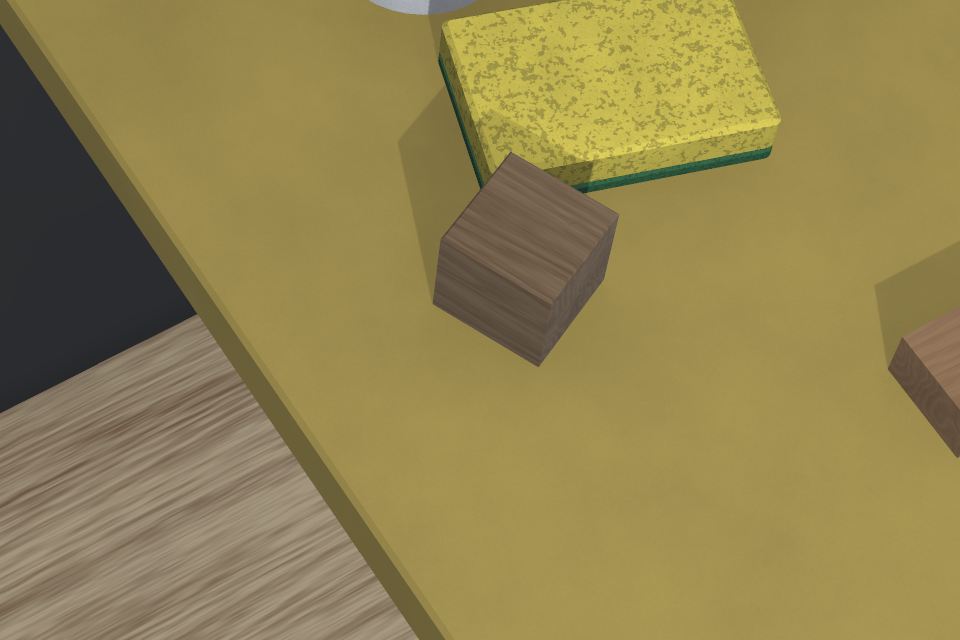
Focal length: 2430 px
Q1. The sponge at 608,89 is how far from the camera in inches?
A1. 34.3 inches

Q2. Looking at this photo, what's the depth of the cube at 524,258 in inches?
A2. 31.8 inches

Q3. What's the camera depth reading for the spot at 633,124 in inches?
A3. 34.0 inches

